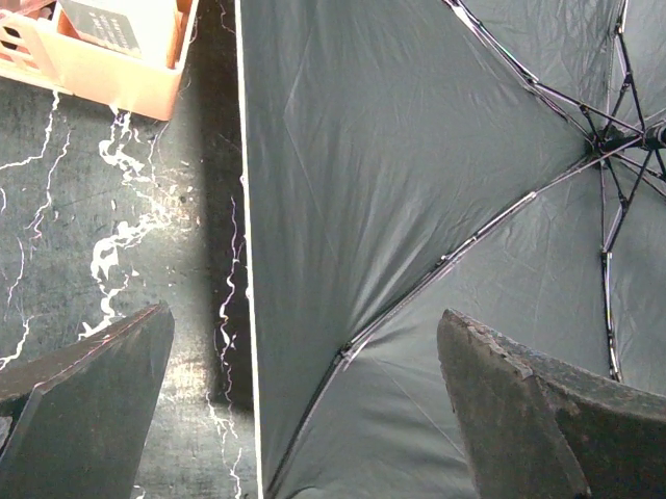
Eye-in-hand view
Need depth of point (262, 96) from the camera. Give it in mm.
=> 342
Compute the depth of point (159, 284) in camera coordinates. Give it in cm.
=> 31.2
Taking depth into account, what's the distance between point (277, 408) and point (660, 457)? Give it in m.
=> 0.315
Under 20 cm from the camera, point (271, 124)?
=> No.
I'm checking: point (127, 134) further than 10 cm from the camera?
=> Yes.
